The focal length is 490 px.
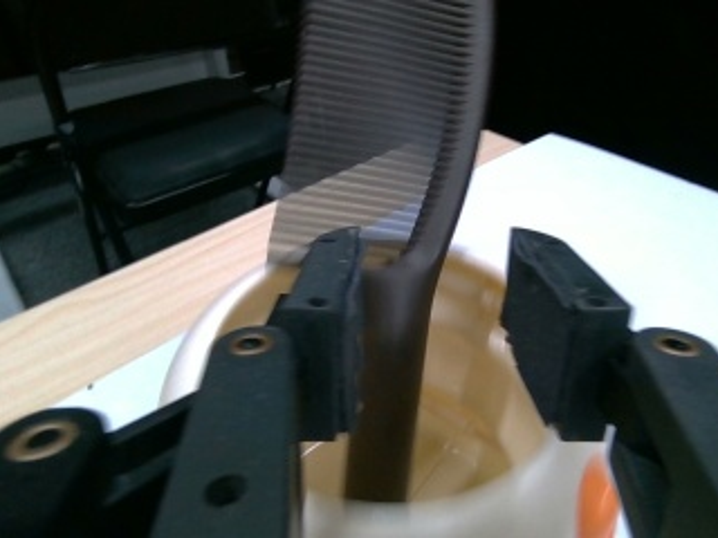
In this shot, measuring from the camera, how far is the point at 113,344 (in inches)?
10.70

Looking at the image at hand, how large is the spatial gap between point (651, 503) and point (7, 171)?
1.872 metres

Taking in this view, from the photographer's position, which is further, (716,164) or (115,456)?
(716,164)

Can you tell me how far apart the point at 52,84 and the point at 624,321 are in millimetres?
782

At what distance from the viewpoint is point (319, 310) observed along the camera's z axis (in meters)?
0.076

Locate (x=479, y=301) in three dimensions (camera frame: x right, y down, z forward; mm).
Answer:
(35, 10, 141)

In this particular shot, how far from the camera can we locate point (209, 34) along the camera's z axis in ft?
2.432

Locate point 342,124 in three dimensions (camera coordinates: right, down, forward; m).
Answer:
(-0.003, -0.032, 0.110)

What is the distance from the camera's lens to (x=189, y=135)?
902 millimetres

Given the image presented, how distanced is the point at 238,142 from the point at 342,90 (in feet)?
2.698

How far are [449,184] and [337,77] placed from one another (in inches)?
1.35

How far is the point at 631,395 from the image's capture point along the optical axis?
0.068 metres

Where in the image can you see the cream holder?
[508,494]

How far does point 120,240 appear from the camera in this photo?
2.726 feet

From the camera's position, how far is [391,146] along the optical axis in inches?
4.18

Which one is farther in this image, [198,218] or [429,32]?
[198,218]

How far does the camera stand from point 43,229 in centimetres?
141.3

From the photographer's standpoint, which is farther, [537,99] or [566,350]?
[537,99]
